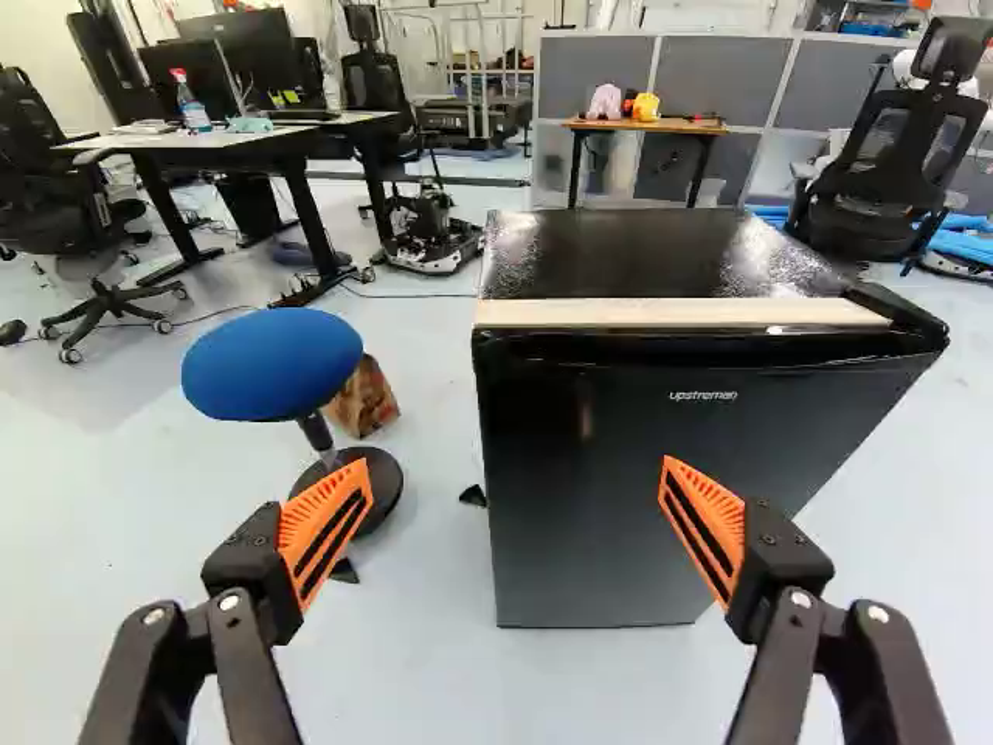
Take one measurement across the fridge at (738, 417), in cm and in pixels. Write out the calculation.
Real size ≈ 45.5 cm
Edges: (480, 417), (885, 417)
Apparent size = 885 - 480 = 405 px
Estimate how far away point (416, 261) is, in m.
2.205
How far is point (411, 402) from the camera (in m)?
1.428
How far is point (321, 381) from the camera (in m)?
0.664
